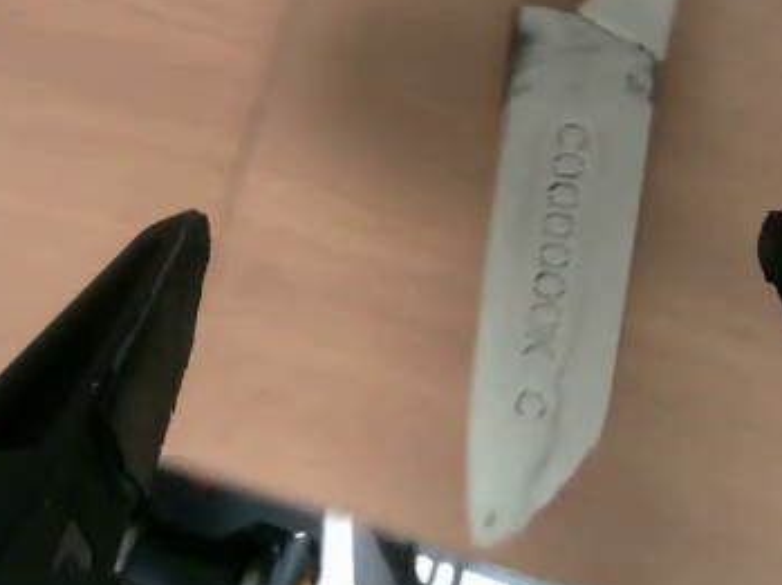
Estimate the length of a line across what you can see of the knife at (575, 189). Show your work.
True span ≈ 4.5 cm
Endpoints: (498, 174), (637, 202)
Span in pixels = √((637 − 498)² + (202 − 174)²) = 142 px
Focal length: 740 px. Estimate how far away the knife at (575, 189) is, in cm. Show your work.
Distance from the camera = focal length × true span / span in pixels = 740 × 4.5 / 142 = 23.5 cm
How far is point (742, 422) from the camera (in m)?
0.237
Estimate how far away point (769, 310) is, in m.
0.241
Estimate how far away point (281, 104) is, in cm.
25.2
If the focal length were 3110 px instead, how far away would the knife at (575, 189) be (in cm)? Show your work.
Distance from the camera = focal length × true span / span in pixels = 3110 × 4.5 / 142 = 98.6 cm
